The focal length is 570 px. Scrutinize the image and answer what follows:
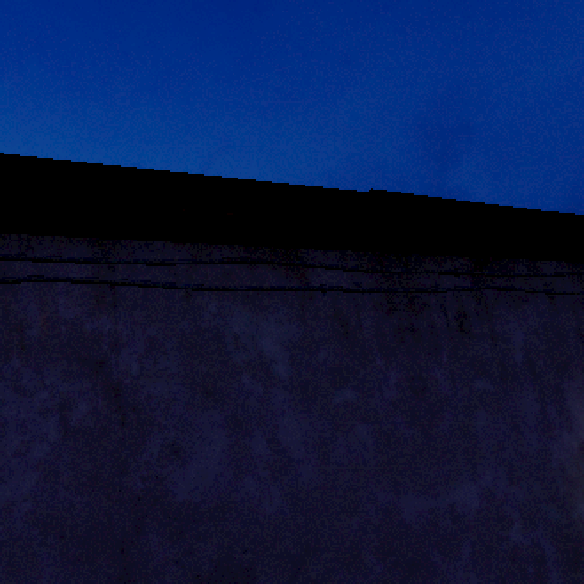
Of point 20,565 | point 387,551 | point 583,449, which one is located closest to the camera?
point 20,565

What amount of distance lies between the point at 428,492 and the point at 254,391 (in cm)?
88

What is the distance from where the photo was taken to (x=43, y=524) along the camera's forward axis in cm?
181

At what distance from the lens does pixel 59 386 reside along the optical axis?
200cm

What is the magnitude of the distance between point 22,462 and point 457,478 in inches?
67.6

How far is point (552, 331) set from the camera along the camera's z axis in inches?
116

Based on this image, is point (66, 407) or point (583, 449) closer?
point (66, 407)

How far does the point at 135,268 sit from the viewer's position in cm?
227

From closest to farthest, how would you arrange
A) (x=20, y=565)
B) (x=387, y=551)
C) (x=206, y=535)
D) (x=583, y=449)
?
1. (x=20, y=565)
2. (x=206, y=535)
3. (x=387, y=551)
4. (x=583, y=449)

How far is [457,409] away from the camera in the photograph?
254 centimetres

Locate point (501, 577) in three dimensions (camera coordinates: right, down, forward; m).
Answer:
(0.93, 1.26, 2.28)

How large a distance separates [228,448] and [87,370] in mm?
567

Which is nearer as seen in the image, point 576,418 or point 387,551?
point 387,551

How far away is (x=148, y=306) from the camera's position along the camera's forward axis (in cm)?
223

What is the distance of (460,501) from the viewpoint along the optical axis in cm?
236

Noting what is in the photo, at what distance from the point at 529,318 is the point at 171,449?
1.97 metres

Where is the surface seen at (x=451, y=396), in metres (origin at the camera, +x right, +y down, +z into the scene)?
(0.75, 0.50, 2.56)

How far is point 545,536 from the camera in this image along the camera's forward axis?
2.44 meters

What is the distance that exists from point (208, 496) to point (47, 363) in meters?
0.72

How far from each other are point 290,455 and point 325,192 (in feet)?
3.88

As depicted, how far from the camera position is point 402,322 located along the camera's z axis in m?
2.62

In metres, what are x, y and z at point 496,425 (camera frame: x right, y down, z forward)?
(0.98, 0.64, 2.58)

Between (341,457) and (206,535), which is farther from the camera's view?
(341,457)
